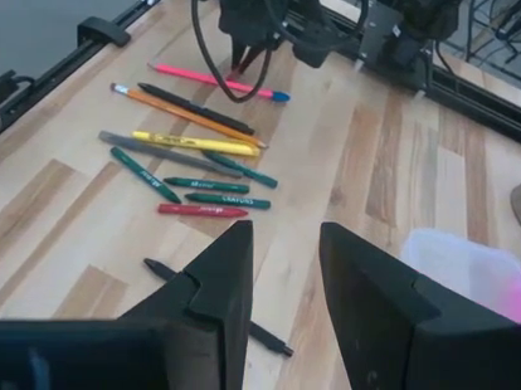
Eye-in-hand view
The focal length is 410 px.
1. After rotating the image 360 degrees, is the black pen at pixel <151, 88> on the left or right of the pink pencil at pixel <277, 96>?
left
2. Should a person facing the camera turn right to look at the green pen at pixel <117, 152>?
yes
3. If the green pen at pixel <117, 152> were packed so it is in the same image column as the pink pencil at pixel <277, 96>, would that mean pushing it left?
no
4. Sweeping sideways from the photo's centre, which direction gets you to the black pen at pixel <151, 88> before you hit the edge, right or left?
left
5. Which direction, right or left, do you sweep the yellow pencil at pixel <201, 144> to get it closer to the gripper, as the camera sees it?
right
